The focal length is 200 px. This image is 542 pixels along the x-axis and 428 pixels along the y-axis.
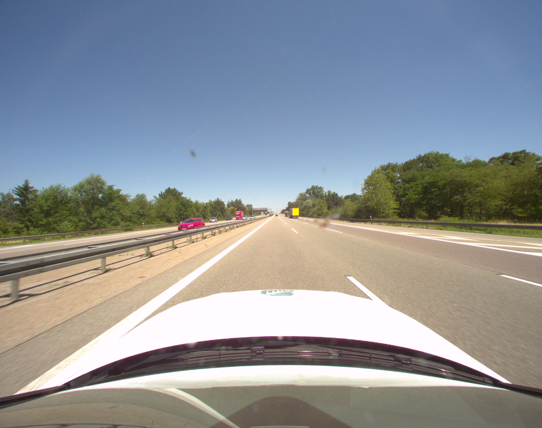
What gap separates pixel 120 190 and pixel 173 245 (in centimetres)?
3615

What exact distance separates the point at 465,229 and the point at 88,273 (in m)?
27.0

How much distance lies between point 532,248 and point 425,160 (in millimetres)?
79438

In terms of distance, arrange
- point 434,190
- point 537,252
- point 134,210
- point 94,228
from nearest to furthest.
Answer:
point 537,252
point 94,228
point 434,190
point 134,210

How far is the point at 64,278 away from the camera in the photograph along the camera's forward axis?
530cm

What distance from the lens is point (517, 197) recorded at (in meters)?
34.4

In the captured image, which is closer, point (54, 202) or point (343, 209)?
point (54, 202)

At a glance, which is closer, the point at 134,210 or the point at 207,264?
the point at 207,264

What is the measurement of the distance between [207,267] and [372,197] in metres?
35.8

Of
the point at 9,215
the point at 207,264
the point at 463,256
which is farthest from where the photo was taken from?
the point at 9,215

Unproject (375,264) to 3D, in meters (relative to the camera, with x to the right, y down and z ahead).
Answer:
(3.04, 1.54, 6.12)

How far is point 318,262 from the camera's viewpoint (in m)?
6.45

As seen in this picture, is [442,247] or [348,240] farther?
[348,240]

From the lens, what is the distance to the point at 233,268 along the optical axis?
19.3 feet

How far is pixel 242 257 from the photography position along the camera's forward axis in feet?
23.8

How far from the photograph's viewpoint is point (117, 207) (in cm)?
3684

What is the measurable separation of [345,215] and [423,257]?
142ft

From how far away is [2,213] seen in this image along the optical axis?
48.8 m

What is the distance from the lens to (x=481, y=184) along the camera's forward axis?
35.2m

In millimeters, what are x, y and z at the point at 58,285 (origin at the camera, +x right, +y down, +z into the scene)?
(-4978, 1649, 4671)

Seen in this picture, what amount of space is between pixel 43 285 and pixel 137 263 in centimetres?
230

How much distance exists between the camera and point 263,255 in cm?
766

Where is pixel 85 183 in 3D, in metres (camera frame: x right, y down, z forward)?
(-30.42, -4.69, 32.57)
